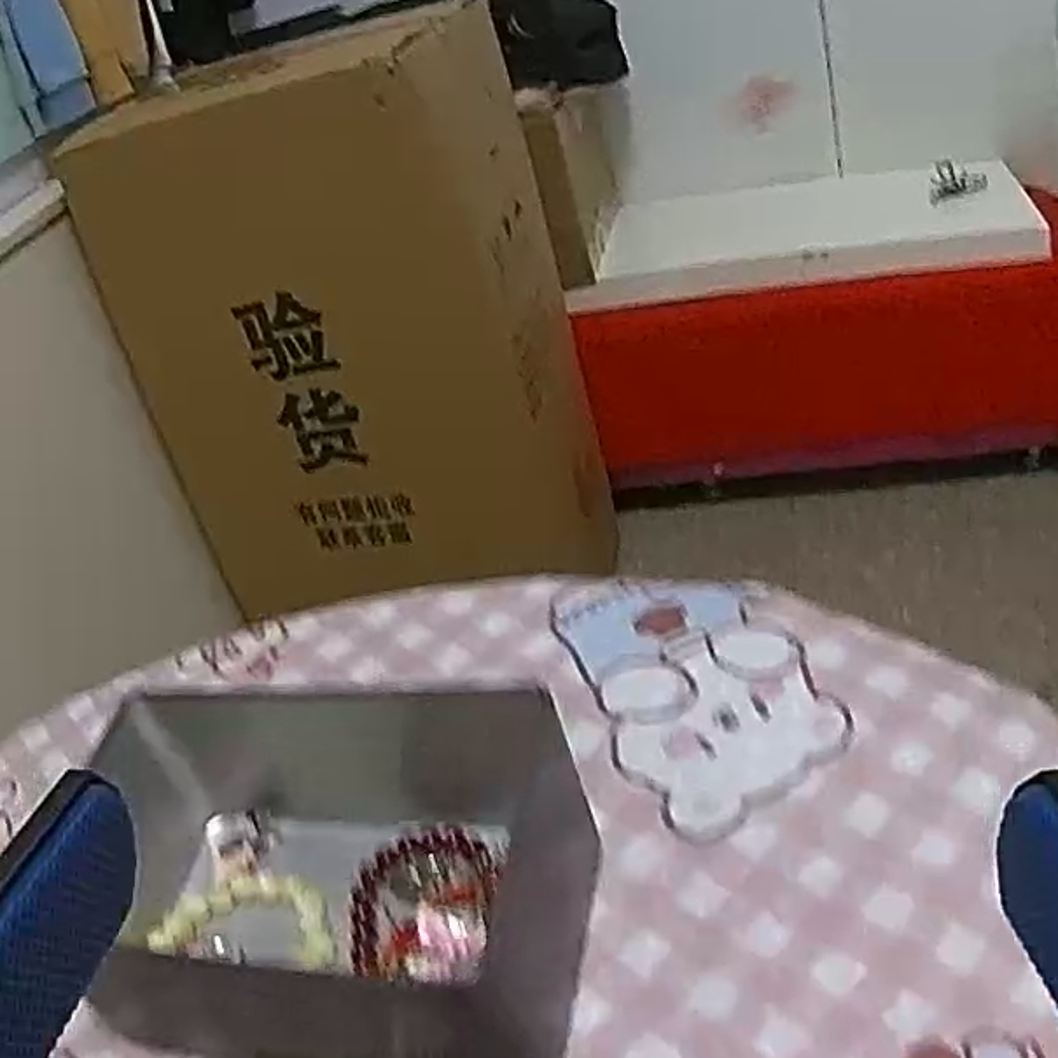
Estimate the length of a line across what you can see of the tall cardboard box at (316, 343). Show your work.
True span: about 52.2 cm
Edges: (142, 398), (558, 269)
Span in the image = sqrt((558 - 142)^2 + (398 - 269)^2) = 436 px
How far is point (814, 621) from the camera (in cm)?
37.0
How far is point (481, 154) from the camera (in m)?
1.127
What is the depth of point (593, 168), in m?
1.558
